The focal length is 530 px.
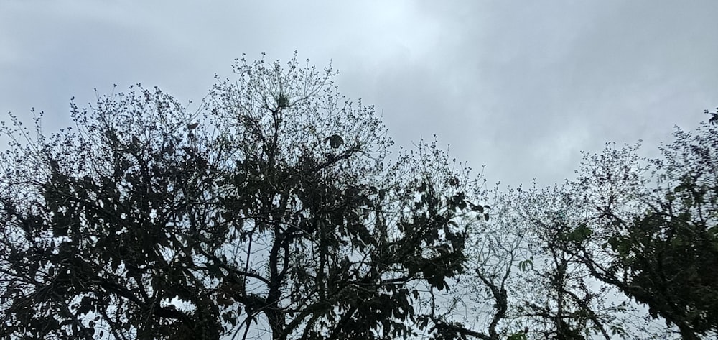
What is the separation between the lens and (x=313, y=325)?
8219mm

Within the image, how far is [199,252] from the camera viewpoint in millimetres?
7562

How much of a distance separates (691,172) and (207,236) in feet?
24.2

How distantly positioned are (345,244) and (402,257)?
37.1 inches

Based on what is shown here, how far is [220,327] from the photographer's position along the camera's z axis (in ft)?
26.1

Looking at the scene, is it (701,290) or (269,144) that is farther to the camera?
(269,144)

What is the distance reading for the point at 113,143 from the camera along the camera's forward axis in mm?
8039

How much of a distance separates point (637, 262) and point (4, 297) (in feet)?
29.8

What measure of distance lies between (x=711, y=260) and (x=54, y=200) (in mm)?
9308

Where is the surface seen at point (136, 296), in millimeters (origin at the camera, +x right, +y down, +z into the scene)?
(-3339, 1899, 7891)

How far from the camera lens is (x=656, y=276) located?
317 inches

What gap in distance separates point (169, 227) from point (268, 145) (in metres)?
2.85

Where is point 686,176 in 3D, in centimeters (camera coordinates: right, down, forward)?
(491, 10, 789)

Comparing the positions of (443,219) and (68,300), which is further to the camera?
(443,219)

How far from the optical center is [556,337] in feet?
32.4

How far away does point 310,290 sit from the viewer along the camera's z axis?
26.2 ft

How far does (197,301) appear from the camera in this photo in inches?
298

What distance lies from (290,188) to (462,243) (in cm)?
300

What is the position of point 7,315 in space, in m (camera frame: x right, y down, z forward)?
(-4.48, 1.86, 6.69)

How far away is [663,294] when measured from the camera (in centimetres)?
815
